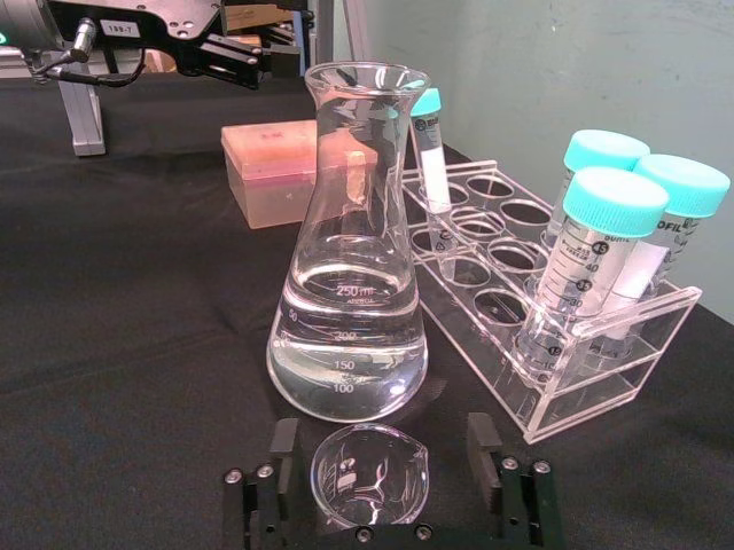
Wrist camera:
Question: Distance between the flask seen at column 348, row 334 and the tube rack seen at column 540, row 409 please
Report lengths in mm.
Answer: 94

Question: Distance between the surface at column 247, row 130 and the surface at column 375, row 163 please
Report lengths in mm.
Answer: 248

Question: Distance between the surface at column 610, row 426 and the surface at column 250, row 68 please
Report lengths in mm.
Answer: 282

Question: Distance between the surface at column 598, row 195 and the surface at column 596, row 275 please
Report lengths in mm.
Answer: 35

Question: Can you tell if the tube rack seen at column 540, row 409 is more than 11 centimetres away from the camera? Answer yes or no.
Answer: yes

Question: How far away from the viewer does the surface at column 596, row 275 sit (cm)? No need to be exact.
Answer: 18

